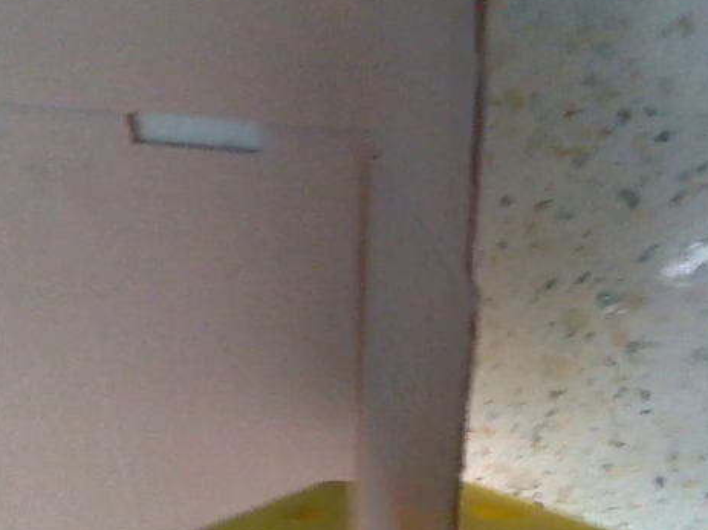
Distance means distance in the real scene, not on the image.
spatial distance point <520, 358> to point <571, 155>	3.4 cm
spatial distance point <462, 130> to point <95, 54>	5.3 cm
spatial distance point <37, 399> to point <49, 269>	3.3 cm
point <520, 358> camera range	9.5 cm
